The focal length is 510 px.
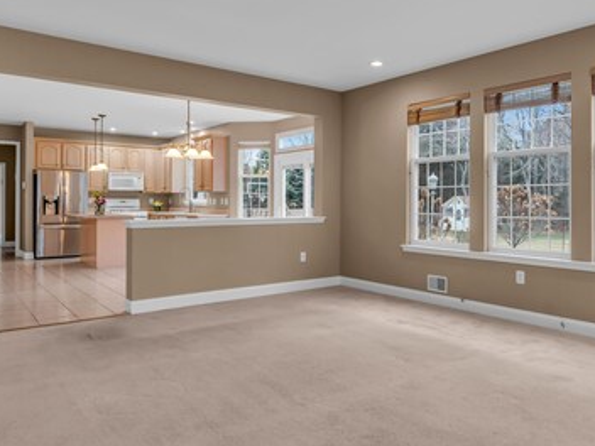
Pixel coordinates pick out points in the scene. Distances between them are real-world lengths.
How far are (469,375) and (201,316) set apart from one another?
2.86 m

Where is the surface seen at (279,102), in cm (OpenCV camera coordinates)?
(-19, -150, 635)

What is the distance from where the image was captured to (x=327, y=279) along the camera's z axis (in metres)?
6.89

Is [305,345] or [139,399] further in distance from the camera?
[305,345]

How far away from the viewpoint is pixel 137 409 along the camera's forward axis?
3.05 m

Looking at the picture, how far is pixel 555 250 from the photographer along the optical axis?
4437mm

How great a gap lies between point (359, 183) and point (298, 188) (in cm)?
275

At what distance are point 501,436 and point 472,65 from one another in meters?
3.86

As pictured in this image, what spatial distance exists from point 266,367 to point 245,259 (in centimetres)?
266

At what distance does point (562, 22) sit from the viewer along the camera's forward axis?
156 inches

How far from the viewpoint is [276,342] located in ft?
14.1

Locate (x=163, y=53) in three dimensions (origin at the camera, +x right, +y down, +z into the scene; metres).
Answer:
(-1.32, -1.72, 5.33)

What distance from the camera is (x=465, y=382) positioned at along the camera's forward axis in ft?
10.5

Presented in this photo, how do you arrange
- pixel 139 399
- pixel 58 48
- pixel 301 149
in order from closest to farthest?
pixel 139 399
pixel 58 48
pixel 301 149

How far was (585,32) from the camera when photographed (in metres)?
4.04

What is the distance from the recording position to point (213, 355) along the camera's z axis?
400 cm

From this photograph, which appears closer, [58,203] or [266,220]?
[266,220]

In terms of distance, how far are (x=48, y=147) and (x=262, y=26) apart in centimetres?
768

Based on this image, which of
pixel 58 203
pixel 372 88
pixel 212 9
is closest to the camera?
pixel 212 9

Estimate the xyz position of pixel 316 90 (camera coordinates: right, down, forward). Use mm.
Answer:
(283, -1756, 6694)

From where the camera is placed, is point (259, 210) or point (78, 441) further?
point (259, 210)

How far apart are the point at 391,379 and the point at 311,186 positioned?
5847 mm

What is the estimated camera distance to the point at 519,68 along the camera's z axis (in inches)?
181
